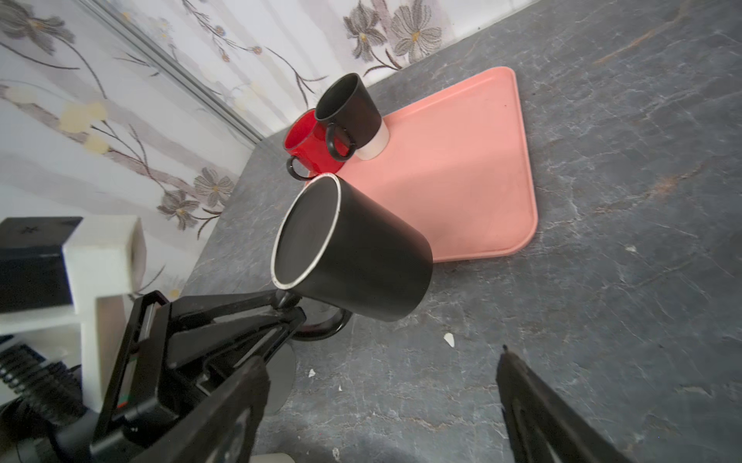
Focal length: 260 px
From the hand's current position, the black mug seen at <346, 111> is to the left.
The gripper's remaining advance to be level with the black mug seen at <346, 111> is 34 centimeters.
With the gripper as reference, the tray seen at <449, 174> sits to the right.
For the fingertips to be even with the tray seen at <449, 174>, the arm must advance 27 centimeters.
